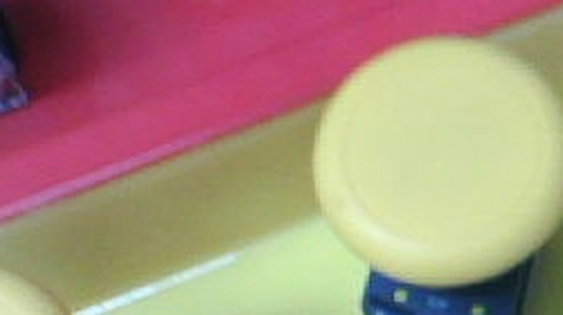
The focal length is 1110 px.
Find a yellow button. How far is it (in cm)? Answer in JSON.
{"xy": [442, 142], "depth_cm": 16.0}
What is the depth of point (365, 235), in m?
0.158
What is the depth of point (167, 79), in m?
0.250
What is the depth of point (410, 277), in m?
0.160
